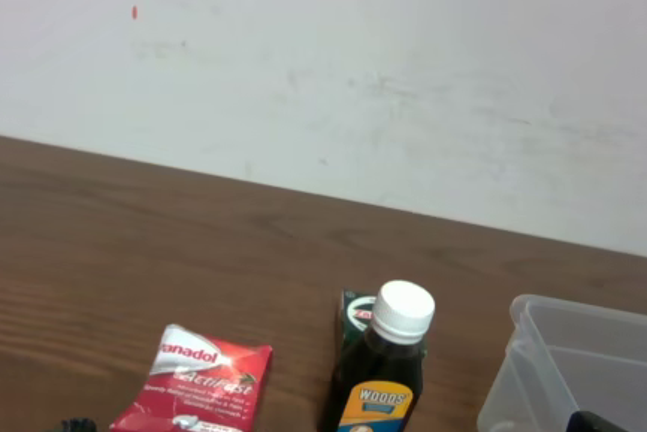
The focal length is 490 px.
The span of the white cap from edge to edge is 29 mm.
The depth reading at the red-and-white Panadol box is 246 mm.
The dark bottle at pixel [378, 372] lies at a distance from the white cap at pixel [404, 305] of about 41 mm.
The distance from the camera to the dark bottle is 258 mm.
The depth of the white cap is 245 mm.
